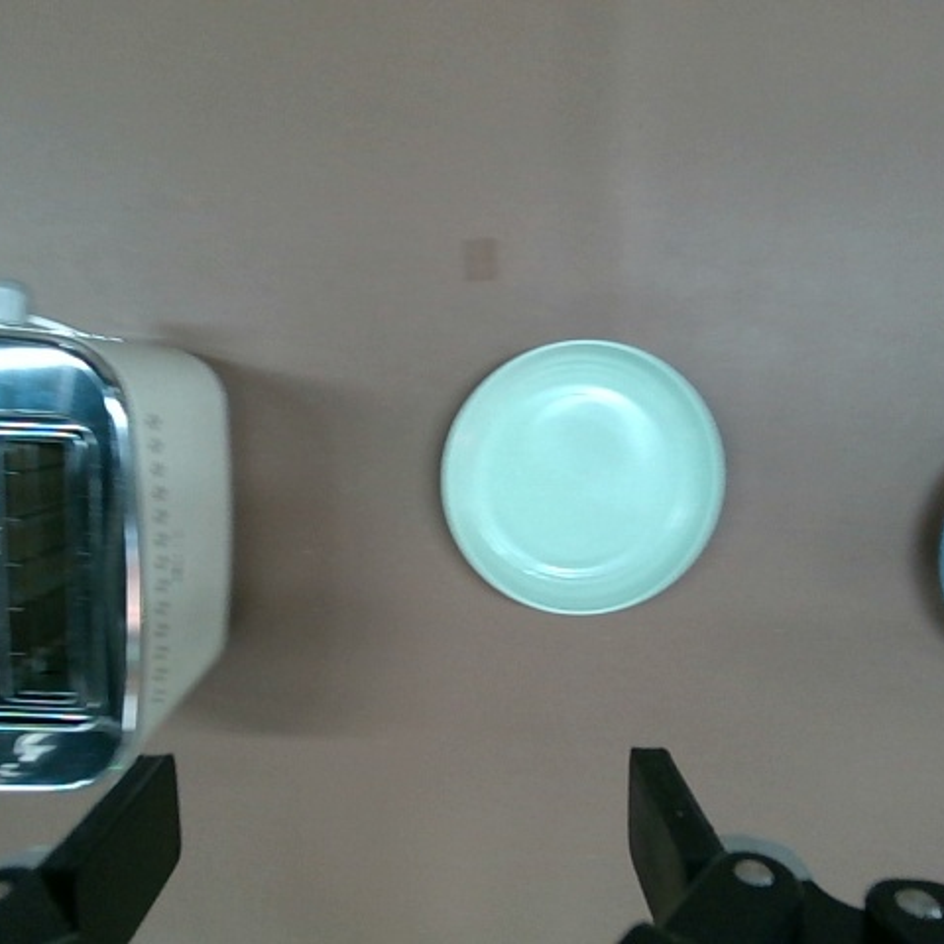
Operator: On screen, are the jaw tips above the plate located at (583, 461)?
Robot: No.
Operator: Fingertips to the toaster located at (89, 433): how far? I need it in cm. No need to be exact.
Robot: 29 centimeters in a straight line.
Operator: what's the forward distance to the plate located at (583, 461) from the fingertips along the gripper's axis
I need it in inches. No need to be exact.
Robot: Roughly 16 inches.
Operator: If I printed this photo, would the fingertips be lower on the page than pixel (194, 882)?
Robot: No.
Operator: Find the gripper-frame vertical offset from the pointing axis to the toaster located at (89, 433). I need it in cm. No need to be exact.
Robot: Shift 7 centimeters up.
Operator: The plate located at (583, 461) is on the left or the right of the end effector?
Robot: Right!
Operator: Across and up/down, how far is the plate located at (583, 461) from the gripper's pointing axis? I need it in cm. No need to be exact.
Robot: The gripper should go 10 centimeters right and 4 centimeters up.
